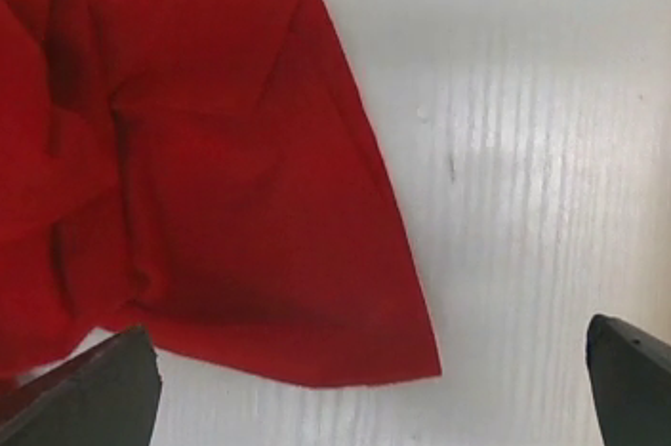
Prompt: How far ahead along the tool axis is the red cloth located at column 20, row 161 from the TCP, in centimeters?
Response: 4.1

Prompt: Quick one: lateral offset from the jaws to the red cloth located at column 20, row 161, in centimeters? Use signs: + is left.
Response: 8.1

